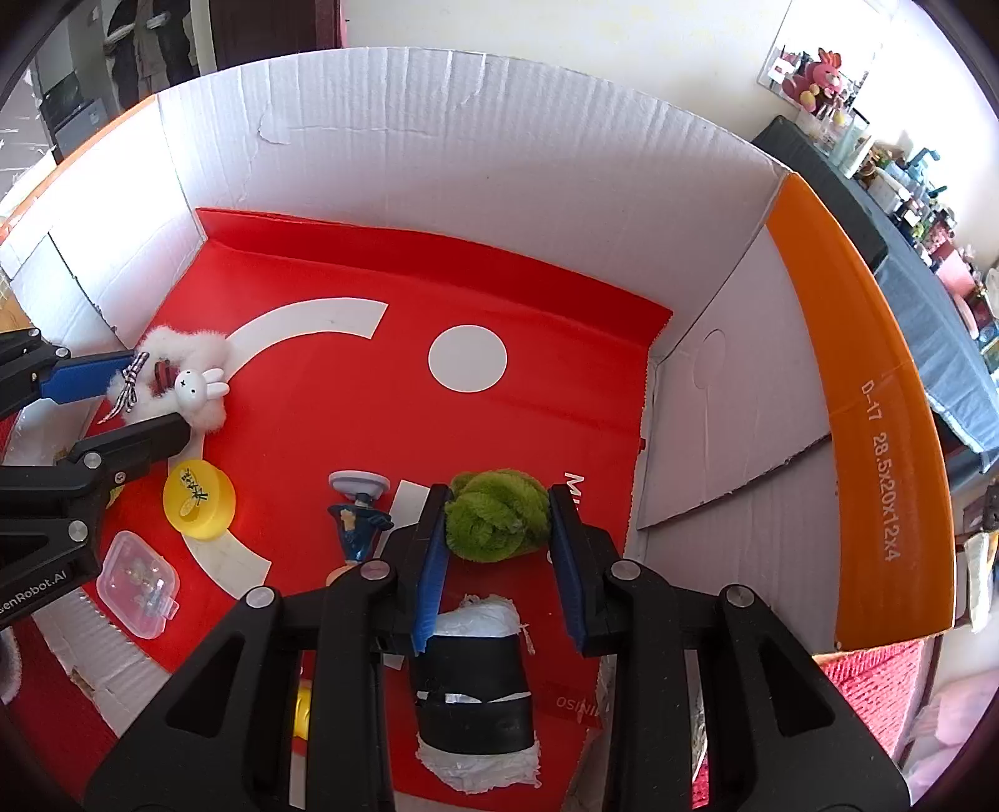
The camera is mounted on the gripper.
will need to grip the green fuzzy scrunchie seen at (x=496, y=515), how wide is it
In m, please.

0.03 m

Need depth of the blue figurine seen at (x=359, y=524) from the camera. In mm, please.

107 mm

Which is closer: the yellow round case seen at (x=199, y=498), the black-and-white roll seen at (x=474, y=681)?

the black-and-white roll

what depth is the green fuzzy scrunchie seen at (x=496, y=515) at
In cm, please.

10 cm

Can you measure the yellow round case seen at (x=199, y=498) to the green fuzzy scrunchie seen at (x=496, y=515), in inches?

4 in

